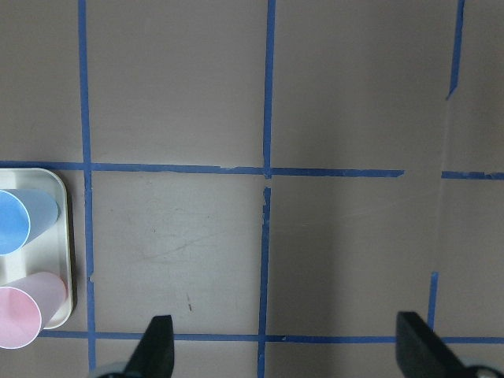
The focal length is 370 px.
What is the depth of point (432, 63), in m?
0.48
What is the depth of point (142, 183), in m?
0.49
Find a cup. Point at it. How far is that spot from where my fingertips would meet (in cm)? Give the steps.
Where the fingertips would meet: at (282, 321), depth ≈ 16.0 cm
Cup: at (44, 297), depth ≈ 44.2 cm
Ahead = object depth − fingertip depth = 44.2 − 16.0 = 28.2 cm
Right of the fingertips ≈ -26.7 cm
Down from the fingertips ≈ 7.2 cm
Distance = √(ahead² + right² + down²) = √(28.2² + (-26.7)² + 7.2²) = 39.5 cm
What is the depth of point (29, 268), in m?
0.50
